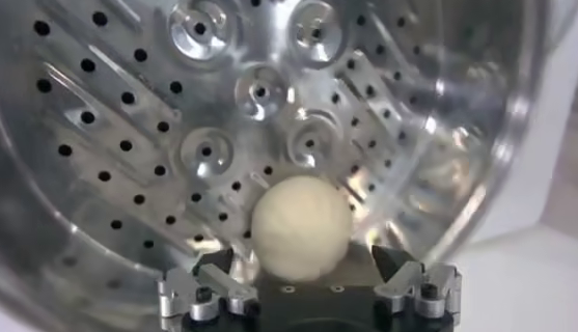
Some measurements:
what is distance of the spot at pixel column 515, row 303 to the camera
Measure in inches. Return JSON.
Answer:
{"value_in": 19.1}
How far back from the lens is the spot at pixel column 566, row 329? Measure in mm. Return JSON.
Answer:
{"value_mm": 442}
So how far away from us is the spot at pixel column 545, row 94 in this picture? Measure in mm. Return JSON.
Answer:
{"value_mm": 514}
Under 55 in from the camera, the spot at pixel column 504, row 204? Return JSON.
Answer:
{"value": true}
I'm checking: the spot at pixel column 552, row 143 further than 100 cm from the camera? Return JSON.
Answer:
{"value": false}
